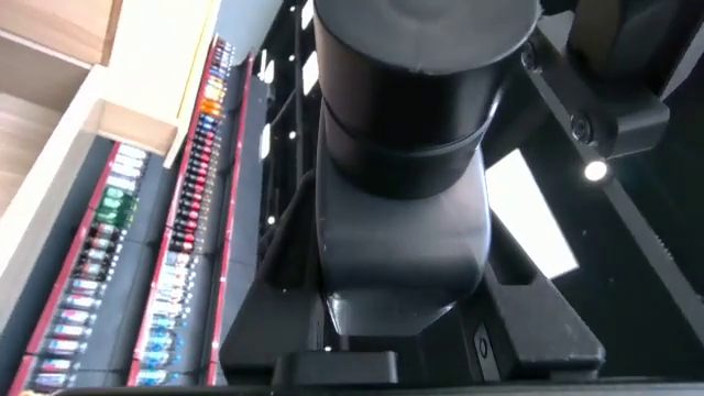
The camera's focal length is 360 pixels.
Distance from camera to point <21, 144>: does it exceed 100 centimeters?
no
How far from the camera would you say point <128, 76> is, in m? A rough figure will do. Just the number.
0.89
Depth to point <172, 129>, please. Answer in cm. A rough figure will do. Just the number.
86
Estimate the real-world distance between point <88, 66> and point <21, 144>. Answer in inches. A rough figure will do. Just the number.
8
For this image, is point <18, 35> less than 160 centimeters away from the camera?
yes
